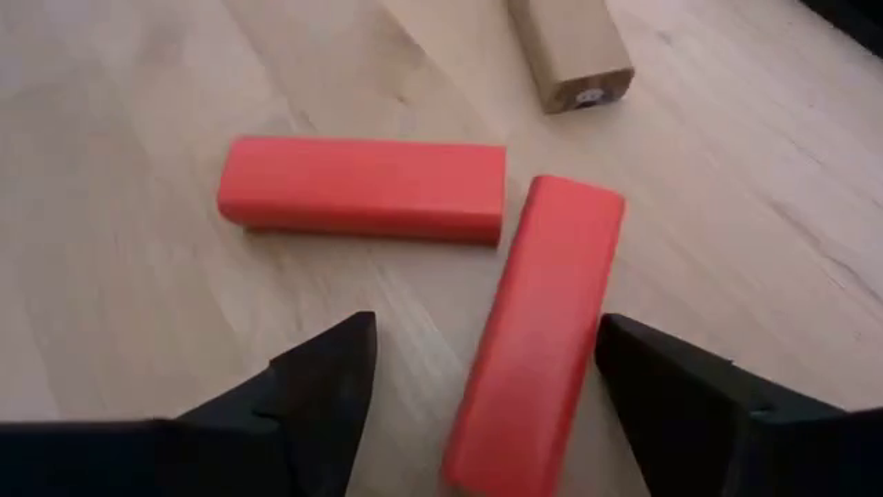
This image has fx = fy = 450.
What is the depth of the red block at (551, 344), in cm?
9.8
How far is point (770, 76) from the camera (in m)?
0.14
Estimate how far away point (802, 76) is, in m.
0.14
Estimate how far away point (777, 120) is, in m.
0.13
